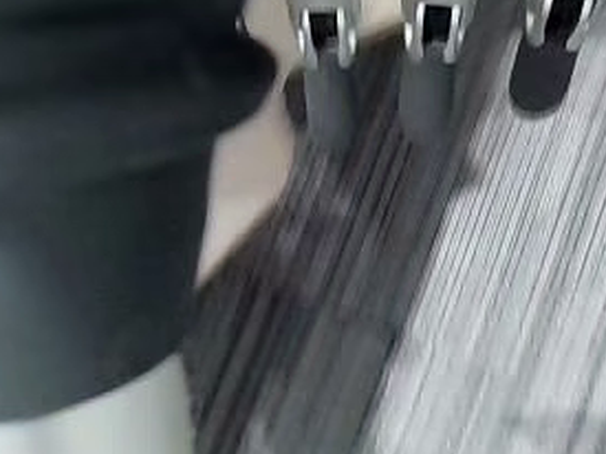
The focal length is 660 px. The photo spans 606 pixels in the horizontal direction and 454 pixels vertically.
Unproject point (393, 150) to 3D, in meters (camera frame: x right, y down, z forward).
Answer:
(0.083, -0.069, 0.601)

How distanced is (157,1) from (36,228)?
2.5 cm

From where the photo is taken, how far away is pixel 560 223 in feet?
1.757

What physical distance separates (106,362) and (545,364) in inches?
19.15

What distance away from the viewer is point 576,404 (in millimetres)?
502

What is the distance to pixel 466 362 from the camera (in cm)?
54.1

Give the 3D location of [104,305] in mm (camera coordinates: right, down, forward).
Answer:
(-22, 9, 78)

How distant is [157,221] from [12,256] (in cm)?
1.5

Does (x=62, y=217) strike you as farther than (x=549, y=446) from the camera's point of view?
No

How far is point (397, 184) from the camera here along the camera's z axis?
594mm

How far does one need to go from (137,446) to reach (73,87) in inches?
2.78

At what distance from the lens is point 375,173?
23.79 inches

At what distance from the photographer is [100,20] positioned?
6.4cm

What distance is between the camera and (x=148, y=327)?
10.1 centimetres

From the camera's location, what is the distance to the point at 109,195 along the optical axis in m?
0.070

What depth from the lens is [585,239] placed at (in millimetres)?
527

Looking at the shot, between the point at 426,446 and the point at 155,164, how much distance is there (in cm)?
51.8

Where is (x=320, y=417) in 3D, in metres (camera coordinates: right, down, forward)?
(0.016, 0.167, 0.578)

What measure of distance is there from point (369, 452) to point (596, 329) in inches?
8.39
